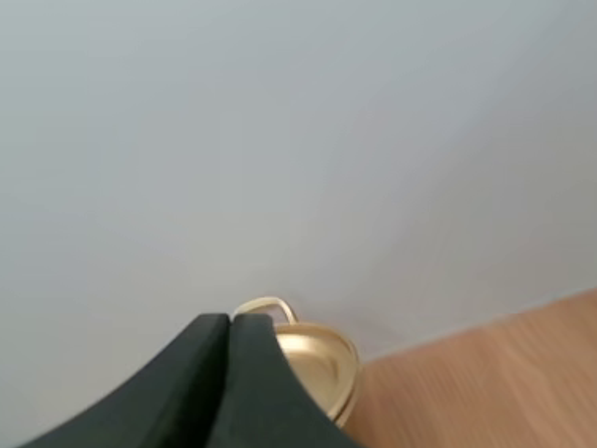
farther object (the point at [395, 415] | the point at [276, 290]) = point at [276, 290]
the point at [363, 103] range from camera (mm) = 457
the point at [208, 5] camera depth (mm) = 438
